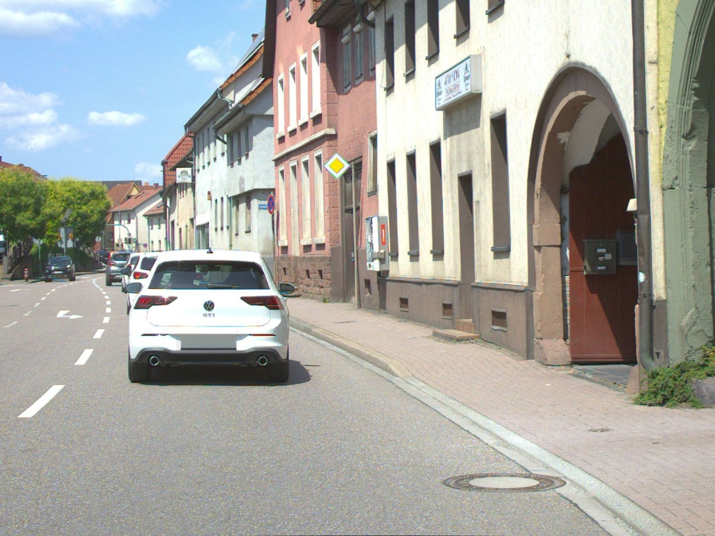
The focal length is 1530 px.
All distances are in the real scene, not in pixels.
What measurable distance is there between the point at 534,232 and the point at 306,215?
24558 millimetres

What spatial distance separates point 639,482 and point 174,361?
23.2 ft

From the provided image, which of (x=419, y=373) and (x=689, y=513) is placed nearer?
(x=689, y=513)

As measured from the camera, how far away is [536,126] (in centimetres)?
1817

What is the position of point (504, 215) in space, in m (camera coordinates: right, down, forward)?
(1.93, -0.69, 20.14)

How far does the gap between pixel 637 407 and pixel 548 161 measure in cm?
508

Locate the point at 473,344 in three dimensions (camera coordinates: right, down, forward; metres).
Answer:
(1.53, 1.00, 20.17)

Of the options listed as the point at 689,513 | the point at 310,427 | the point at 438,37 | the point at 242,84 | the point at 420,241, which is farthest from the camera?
the point at 242,84

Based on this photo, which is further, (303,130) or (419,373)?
(303,130)

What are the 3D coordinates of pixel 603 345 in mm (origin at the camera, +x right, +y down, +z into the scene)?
(2858, 892, 17766)

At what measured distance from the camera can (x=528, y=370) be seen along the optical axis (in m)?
17.4

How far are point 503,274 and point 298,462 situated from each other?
10.0m

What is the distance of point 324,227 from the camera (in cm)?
4053

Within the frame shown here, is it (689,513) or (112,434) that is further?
(112,434)

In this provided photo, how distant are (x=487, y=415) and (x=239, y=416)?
218 cm

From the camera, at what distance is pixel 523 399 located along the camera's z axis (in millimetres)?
14614

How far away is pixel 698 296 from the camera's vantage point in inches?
515

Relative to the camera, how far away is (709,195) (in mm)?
12998

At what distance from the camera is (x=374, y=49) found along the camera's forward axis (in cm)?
3367

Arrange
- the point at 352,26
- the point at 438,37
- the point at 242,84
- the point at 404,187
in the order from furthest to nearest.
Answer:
the point at 242,84 > the point at 352,26 > the point at 404,187 > the point at 438,37

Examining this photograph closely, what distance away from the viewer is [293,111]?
44937mm

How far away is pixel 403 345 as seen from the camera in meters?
20.9

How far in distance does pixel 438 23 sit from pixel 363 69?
11.2 meters
